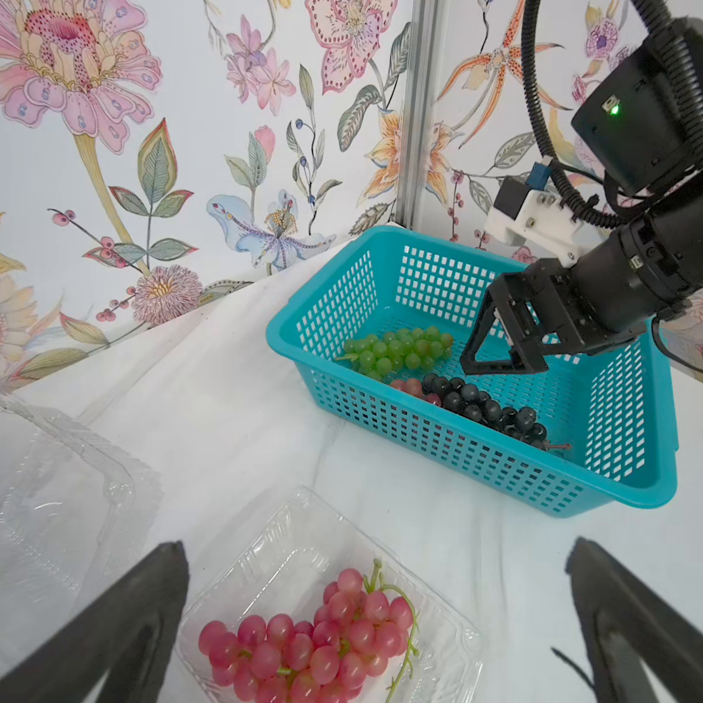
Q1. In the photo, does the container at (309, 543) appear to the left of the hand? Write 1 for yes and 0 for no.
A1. 1

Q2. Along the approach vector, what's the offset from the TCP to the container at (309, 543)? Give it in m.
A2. 0.166 meters.

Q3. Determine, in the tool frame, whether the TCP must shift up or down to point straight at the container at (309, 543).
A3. Down.

